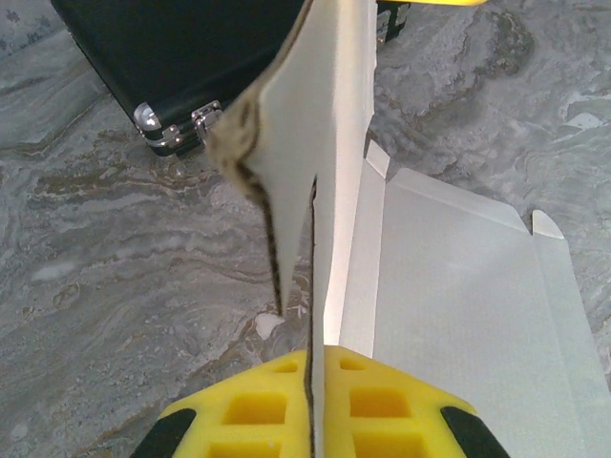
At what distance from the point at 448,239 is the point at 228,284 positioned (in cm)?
17.9

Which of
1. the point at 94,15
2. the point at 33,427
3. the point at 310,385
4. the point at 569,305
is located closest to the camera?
the point at 310,385

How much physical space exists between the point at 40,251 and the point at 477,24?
19.90 inches

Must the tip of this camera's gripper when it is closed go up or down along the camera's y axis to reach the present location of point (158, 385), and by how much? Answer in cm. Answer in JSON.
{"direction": "down", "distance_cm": 7.6}

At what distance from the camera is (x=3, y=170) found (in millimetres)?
341

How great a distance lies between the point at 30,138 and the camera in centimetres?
35.7

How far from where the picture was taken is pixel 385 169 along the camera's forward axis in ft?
1.102

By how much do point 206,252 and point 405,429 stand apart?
26.9 cm

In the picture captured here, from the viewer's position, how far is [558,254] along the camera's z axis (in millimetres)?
307

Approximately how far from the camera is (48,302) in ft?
0.945

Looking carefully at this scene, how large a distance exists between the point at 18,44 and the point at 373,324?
0.494m

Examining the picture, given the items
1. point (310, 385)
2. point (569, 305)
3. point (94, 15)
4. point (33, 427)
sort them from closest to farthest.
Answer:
point (310, 385)
point (33, 427)
point (569, 305)
point (94, 15)

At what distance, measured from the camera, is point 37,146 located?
353 millimetres

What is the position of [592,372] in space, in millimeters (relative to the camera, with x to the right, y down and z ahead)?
(203, 103, 266)

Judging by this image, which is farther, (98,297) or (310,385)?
(98,297)

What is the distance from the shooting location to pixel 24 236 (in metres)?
0.313

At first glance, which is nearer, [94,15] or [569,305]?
[569,305]

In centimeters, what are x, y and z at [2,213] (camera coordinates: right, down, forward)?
(-26.8, -1.4, 32.2)

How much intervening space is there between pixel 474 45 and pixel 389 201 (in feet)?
0.780

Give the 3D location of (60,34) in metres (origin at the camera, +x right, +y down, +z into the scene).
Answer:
(-0.283, -0.221, 0.420)

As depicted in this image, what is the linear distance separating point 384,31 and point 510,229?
0.232 m

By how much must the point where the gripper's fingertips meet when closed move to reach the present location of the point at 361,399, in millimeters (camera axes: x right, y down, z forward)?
(8, -3, -22)

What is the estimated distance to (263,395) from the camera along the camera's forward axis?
0.071m

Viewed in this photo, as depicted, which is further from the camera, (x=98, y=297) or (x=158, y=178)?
(x=158, y=178)

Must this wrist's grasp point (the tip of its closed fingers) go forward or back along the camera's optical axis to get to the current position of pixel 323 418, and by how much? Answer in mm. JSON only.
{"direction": "back", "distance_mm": 31}

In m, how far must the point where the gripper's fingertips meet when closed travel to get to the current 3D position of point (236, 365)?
0.195

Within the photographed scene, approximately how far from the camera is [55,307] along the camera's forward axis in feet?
0.940
